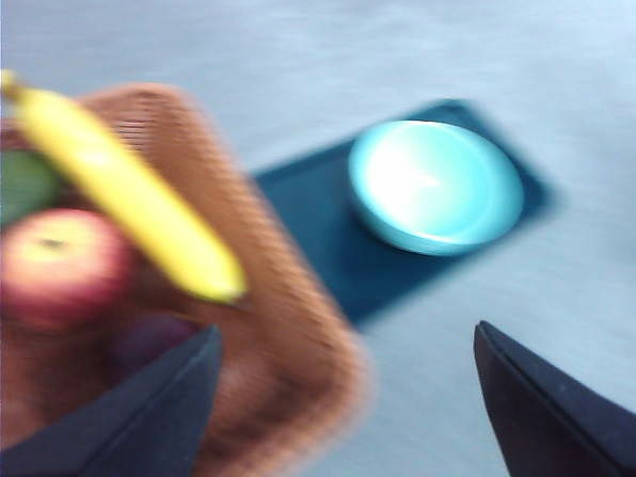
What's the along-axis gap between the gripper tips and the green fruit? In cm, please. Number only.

19.5

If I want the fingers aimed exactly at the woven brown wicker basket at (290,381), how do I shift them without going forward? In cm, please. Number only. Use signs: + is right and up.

-3.9, -13.4

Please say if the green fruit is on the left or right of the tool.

left

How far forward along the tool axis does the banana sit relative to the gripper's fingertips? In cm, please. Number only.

20.9

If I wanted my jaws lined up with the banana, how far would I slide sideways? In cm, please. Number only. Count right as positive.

-16.1

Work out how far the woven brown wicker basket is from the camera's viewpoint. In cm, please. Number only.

31.0

